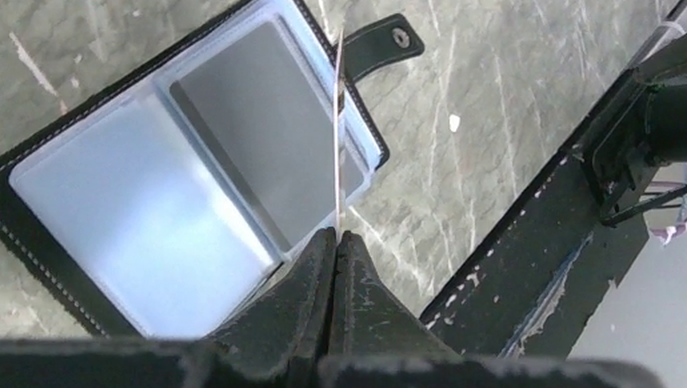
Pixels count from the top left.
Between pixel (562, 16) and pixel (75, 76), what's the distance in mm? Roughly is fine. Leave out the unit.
325
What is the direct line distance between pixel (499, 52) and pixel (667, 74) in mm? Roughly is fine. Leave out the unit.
180
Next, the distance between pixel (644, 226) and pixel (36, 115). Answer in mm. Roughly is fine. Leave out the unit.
451
